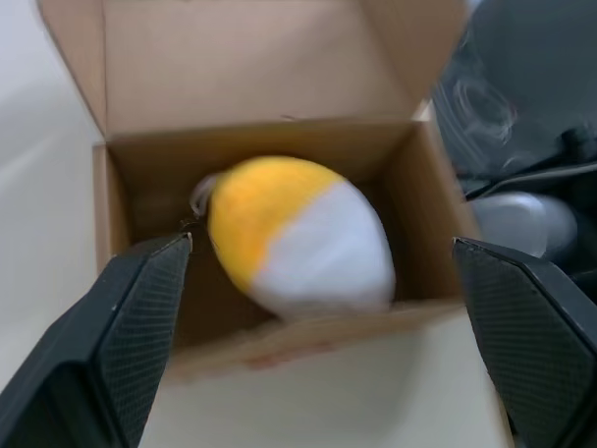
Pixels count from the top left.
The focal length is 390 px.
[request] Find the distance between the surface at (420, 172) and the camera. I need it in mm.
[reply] 204 millimeters
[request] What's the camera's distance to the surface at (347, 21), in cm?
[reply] 24.8 centimeters
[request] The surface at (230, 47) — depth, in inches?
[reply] 8.7 inches
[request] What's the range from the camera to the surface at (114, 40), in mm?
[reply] 210 millimeters
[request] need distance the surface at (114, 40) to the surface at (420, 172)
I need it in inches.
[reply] 7.1 inches
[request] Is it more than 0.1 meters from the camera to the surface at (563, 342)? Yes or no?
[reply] No
